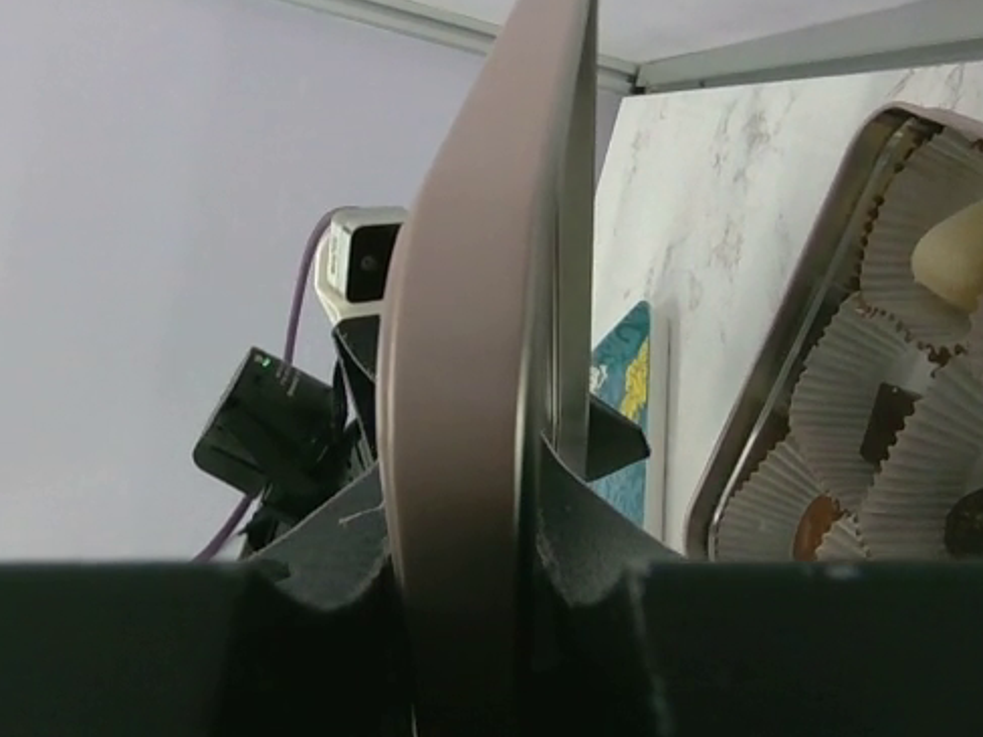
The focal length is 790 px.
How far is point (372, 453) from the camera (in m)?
0.331
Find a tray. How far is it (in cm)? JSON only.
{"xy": [822, 281], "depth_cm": 27.2}
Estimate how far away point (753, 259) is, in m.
0.424
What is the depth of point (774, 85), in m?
0.446
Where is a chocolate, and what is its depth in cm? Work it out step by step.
Pixel: (885, 412)
Endpoints: (873, 466), (899, 387)
Size in the image = √((899 - 873)² + (466 - 387)²) = 83 px
Actual size ≈ 2.7 cm
Depth = focal length × actual size / size in the image = 790 × 2.7 / 83 = 25.7 cm
